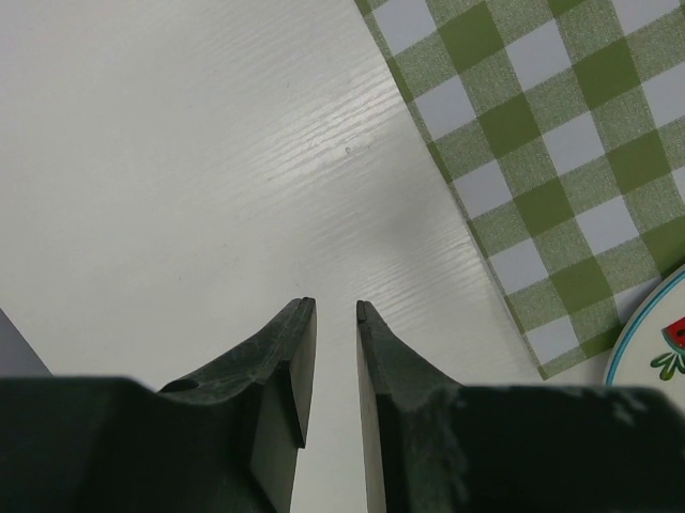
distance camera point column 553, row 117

0.211 m.

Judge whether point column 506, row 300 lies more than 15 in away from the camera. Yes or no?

No.

